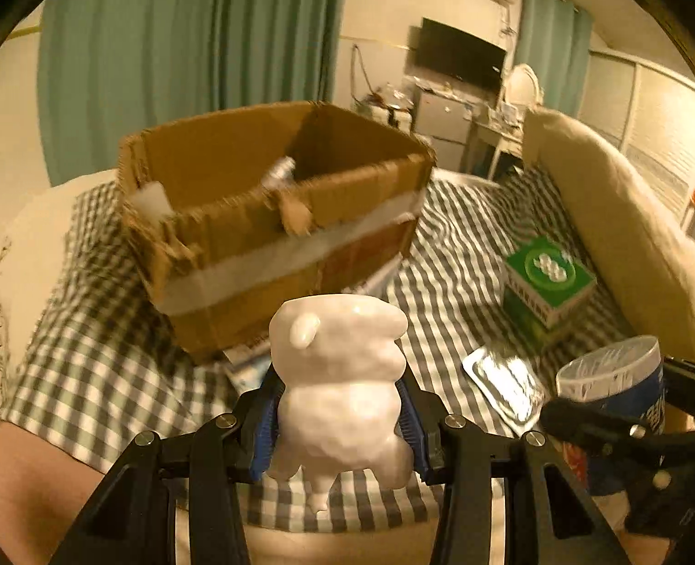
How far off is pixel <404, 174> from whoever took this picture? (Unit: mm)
211 mm
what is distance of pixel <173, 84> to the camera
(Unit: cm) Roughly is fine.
111 cm
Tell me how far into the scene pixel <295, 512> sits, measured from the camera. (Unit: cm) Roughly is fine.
13 cm
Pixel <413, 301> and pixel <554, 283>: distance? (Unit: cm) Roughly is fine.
15 cm
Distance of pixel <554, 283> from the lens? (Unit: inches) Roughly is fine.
9 in
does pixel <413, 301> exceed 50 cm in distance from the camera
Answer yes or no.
no
